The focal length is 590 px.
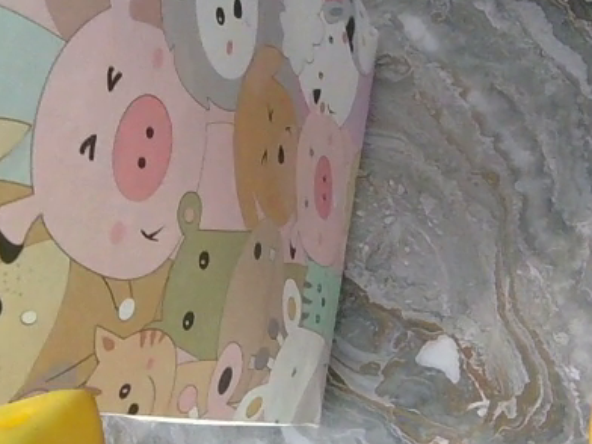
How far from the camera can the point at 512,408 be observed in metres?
0.255

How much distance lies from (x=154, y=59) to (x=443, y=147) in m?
0.186

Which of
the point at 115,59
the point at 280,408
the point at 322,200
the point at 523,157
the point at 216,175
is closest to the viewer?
the point at 115,59

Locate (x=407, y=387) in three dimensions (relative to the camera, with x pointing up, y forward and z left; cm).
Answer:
(-7.6, 27.3, -5.1)

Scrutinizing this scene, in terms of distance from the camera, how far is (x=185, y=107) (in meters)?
0.169

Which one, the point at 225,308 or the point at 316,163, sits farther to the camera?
the point at 316,163

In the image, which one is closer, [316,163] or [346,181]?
[316,163]

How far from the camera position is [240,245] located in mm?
202

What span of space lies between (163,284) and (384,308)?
0.479 feet

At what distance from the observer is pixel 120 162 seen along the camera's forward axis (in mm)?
149

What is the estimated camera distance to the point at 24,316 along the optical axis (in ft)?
0.427

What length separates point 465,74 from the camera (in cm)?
31.0

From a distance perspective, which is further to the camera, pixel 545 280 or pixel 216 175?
pixel 545 280

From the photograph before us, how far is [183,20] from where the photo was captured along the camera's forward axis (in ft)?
0.535

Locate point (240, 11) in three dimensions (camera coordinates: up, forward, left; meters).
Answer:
(0.067, 0.187, 0.017)

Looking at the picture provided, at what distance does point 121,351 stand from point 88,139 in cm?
5.5

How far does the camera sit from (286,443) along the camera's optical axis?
11.21 inches

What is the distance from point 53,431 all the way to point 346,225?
220mm

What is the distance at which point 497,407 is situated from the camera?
0.257 metres

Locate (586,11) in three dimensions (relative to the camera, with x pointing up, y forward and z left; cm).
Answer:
(11.2, 29.7, -15.5)

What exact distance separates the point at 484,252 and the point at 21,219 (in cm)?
21.2

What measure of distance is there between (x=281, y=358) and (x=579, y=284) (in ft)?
0.455

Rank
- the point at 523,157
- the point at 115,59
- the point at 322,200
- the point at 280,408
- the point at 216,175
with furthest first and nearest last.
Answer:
the point at 523,157, the point at 322,200, the point at 280,408, the point at 216,175, the point at 115,59
